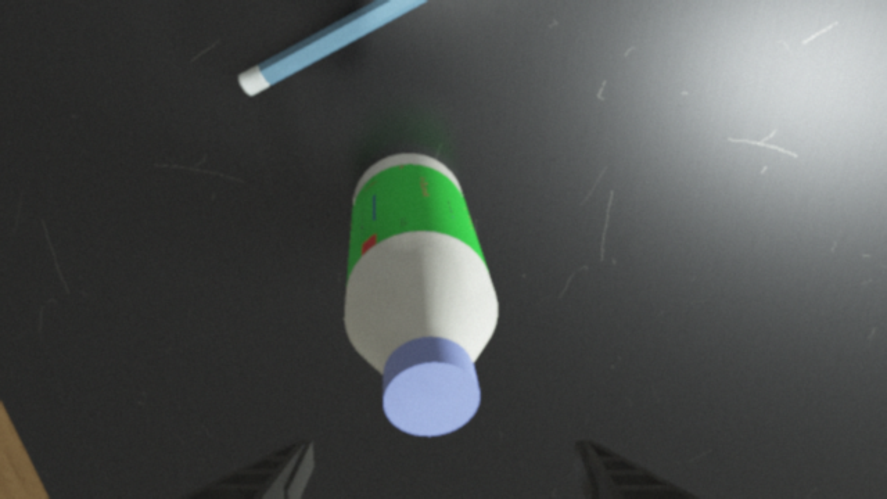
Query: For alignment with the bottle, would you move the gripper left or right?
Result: Left.
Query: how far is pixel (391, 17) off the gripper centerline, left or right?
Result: Left 27 mm.
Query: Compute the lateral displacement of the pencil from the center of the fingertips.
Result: Left 57 mm.
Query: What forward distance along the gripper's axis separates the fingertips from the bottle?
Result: 51 mm.
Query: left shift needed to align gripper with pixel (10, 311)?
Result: Yes.
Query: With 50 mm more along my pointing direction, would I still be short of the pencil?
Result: Yes.
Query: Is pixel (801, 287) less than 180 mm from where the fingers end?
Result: No.
